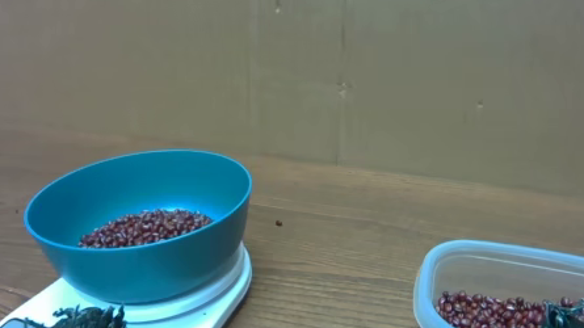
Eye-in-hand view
Is the point at (21, 253) nearer the camera than the point at (79, 249) is? Reply YES or NO.

NO

Is the point at (551, 68) nearer the camera than the bowl at (141, 268) is? Reply YES or NO.

NO

Is the point at (137, 131) nearer the camera than the point at (406, 55) is? Reply YES or NO.

NO

Is the point at (139, 67) nearer the camera than the point at (375, 97) is? Reply YES or NO.

NO

In three-dimensional space, how far apart are the bowl at (141, 268) and the point at (406, 55), in m? Leave out the unit.

0.429

What's the straight distance from the point at (551, 68) over to the point at (79, 249), in m? Leave out the unit.

0.536

How far off is the point at (21, 253) from the point at (137, 131), in m? Leave out the unit.

0.353

